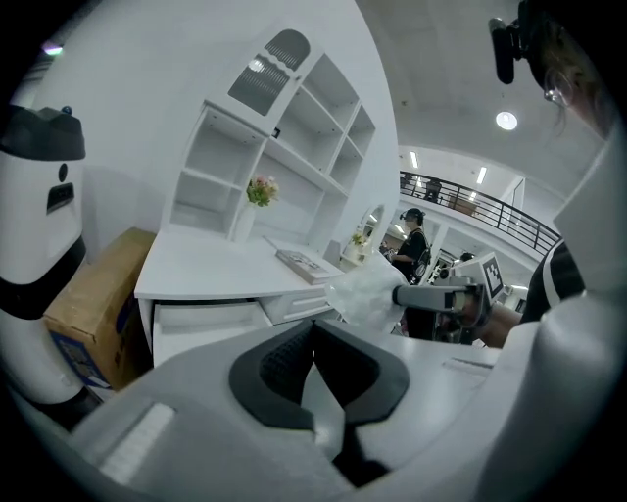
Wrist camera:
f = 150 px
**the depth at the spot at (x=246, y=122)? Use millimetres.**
457 millimetres

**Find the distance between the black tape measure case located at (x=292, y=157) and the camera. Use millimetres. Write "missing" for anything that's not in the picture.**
missing

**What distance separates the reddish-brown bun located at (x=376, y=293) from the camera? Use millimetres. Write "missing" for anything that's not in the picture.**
missing

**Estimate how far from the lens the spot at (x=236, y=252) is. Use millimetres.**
597 millimetres

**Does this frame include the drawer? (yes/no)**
yes

